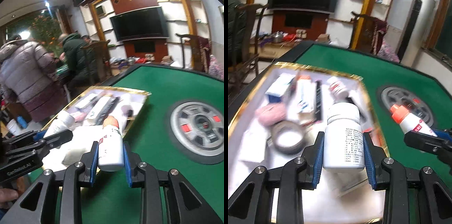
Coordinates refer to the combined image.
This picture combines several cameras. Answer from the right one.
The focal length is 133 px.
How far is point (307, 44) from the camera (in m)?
0.610
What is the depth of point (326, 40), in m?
1.930
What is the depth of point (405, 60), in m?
1.881
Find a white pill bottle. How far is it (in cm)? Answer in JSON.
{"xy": [343, 136], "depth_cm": 9.8}
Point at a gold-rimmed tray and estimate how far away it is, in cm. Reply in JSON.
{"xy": [293, 65], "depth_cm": 30.8}
